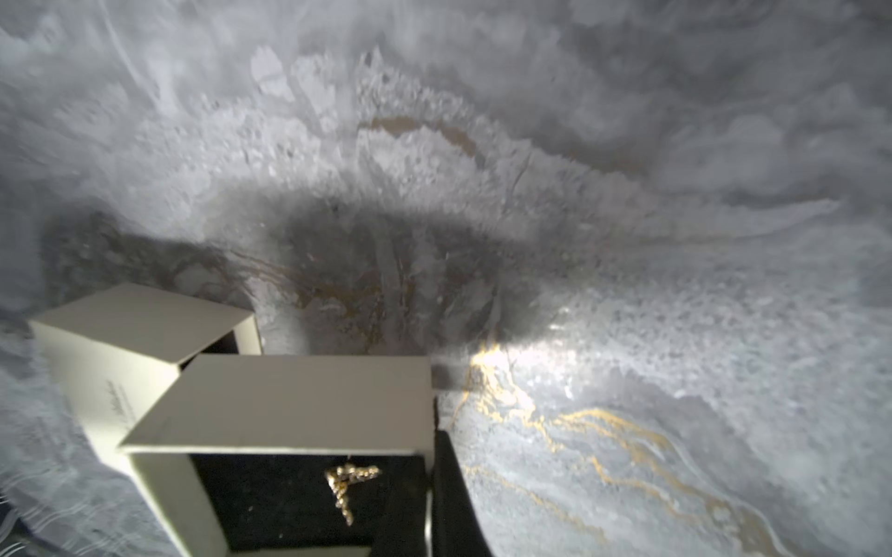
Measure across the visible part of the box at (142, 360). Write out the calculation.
Actual size: about 8.5 cm
Endpoints: (69, 402), (237, 308)
Size in the image = sqrt((237 - 69)^2 + (402 - 308)^2) = 193 px
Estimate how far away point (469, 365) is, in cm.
11.6
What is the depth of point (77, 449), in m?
0.256
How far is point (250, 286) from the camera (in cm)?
13.2
